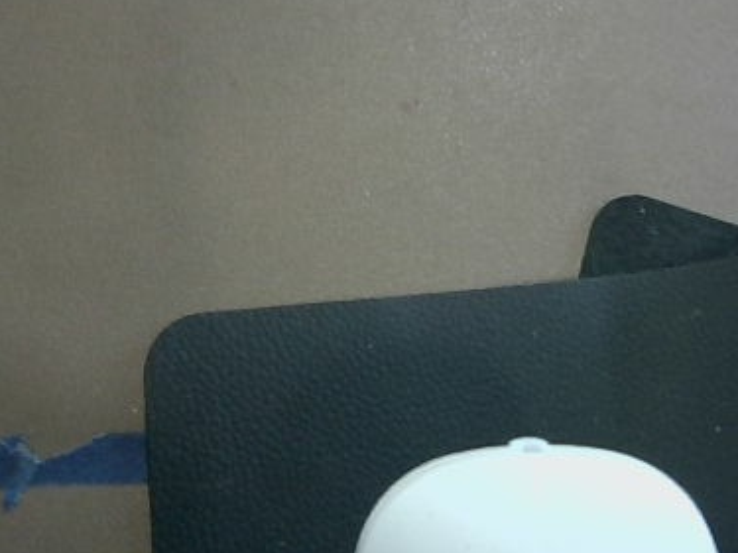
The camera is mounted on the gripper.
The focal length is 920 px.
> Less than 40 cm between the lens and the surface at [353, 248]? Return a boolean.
true
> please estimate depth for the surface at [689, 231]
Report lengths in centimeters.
That's 19.9 cm.
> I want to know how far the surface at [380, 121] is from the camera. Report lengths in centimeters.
Depth: 20.4 cm.
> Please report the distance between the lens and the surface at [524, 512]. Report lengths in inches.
The surface at [524, 512] sits about 5.1 in away.
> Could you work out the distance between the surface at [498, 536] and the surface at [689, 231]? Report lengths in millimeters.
Around 100 mm, point to point.
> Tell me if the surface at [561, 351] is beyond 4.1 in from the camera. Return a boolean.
true
